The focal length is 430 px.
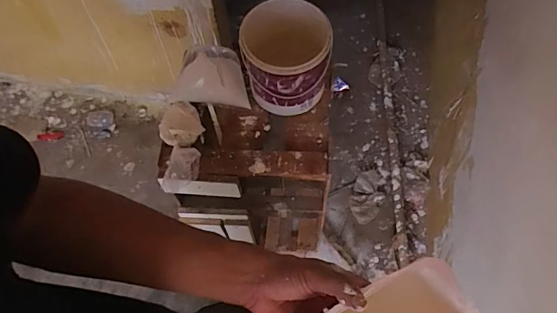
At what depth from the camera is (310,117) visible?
100.9 centimetres

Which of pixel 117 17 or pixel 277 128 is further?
pixel 117 17

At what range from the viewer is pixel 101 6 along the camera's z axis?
1321 mm

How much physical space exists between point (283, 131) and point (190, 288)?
588 mm

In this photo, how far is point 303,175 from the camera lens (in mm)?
926

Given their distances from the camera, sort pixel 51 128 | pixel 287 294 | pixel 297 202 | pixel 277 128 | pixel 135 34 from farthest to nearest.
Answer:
pixel 51 128 → pixel 135 34 → pixel 297 202 → pixel 277 128 → pixel 287 294

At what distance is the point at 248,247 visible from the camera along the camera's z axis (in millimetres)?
440

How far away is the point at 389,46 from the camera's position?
181.0cm

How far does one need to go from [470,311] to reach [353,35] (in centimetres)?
158.1

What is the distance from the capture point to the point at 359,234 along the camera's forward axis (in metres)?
1.461

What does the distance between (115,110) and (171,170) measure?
894 millimetres

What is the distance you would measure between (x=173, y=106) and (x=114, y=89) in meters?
0.750

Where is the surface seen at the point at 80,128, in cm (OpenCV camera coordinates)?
(-73.2, -10.3, 164.6)

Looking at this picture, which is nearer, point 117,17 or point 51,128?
point 117,17

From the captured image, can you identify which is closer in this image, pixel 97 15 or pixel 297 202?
pixel 297 202

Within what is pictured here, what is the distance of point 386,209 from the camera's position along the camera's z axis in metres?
1.453

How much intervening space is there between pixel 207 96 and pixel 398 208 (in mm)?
777

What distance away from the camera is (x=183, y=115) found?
3.186 feet

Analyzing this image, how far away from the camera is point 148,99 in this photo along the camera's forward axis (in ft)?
5.381

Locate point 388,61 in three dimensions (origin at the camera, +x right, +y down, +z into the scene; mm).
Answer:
(456, -394, 1767)

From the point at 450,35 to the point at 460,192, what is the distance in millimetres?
608

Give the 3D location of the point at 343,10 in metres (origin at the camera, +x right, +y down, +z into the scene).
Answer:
(0.291, -0.649, 1.902)

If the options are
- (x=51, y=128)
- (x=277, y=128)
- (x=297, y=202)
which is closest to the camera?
(x=277, y=128)
